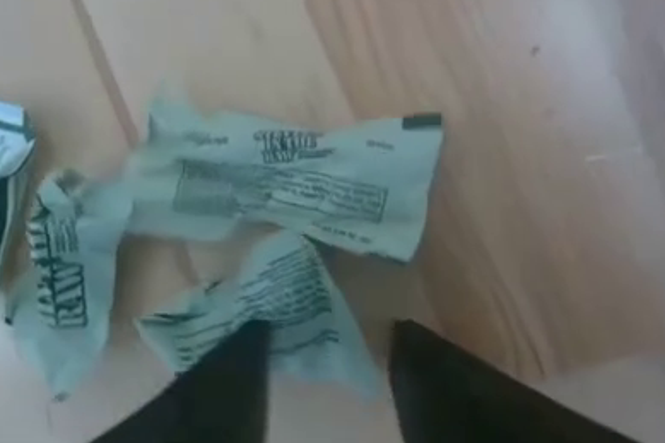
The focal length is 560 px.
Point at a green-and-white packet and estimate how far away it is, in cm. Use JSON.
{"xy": [226, 166], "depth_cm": 10.8}
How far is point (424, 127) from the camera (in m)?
0.10
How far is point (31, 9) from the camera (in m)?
0.12
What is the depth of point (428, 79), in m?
0.10
